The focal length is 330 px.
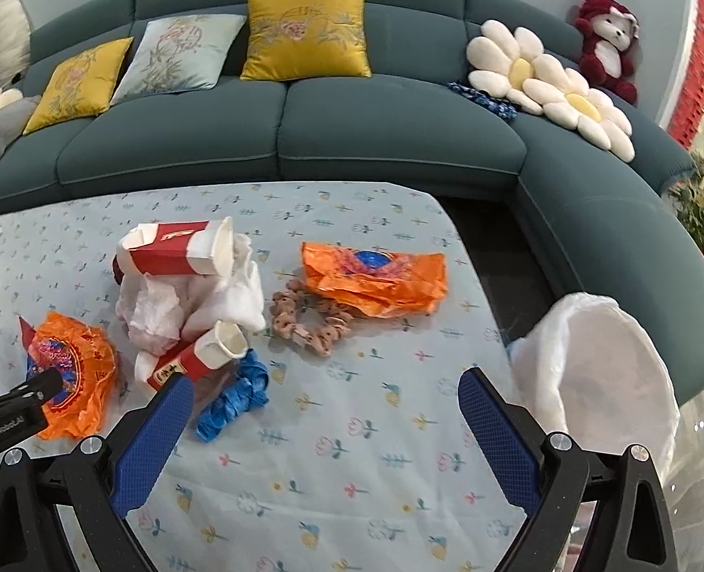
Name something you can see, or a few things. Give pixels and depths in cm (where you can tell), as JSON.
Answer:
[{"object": "teal sofa", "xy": [326, 135], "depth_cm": 73.1}, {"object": "brown beaded ring", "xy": [310, 320]}, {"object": "blue scrap", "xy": [234, 399], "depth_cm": 22.8}, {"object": "white-lined bin", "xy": [600, 352], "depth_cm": 35.1}]

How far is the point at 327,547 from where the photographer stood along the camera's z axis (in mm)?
178

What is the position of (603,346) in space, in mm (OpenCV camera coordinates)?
(346, 82, 345)

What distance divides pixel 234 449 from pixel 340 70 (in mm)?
1075

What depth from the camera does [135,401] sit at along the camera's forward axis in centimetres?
22.6

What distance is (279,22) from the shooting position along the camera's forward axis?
821mm

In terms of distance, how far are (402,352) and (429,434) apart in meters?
0.079

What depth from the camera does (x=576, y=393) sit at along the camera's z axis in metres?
0.400

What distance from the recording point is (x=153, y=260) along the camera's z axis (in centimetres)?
19.9

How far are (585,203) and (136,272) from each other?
854mm

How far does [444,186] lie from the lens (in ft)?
2.820

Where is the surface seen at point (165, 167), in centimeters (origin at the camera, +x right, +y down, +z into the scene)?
(-46.9, -30.4, 69.8)

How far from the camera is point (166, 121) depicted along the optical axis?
0.692m

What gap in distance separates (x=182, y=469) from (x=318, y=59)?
110.5 cm

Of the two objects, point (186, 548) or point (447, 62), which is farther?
point (447, 62)

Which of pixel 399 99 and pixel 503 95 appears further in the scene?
pixel 503 95

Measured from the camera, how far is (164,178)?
28.32 inches

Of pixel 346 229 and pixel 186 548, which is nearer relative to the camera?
pixel 186 548
